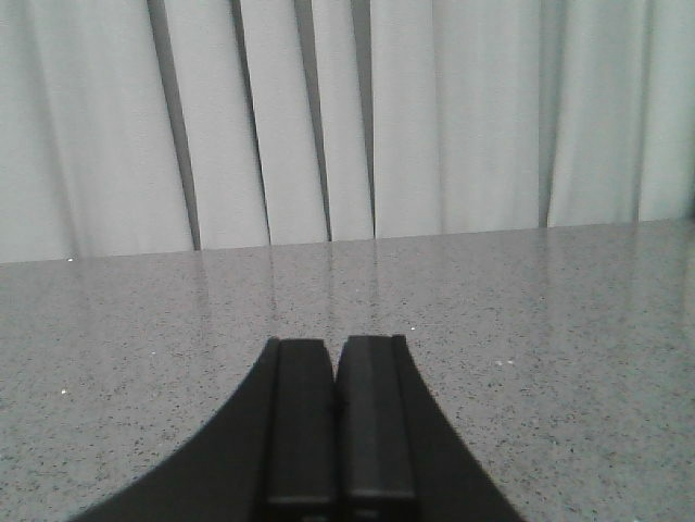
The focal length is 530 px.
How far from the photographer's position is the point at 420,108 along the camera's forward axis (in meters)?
0.680

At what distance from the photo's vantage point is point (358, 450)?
0.252ft

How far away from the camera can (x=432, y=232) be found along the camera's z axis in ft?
2.402

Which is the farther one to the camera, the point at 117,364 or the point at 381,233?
the point at 381,233

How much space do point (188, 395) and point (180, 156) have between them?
1.294 ft

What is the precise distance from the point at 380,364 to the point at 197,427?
11.24 inches

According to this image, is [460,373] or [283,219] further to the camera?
[283,219]

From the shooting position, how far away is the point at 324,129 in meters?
0.678

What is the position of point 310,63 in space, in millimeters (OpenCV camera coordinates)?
(-28, -215, 662)

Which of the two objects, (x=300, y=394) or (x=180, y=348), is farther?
(x=180, y=348)

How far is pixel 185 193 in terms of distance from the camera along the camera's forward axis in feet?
2.334

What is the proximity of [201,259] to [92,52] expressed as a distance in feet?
0.934

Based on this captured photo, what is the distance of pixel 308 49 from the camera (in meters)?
0.658

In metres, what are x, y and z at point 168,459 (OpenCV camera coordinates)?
(-0.022, 0.030, 0.074)

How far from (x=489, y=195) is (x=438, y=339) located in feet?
1.114

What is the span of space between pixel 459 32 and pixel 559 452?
21.06 inches

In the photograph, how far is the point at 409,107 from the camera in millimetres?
678

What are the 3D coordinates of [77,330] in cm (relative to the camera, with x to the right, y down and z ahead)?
(-23.8, 8.5, 50.5)

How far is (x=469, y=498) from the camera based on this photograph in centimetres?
6.6

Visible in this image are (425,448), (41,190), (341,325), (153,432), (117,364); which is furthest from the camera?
(41,190)

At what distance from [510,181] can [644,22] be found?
10.14 inches

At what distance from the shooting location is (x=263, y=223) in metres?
0.713

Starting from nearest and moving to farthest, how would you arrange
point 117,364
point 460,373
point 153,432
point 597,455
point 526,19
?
point 597,455, point 153,432, point 460,373, point 117,364, point 526,19
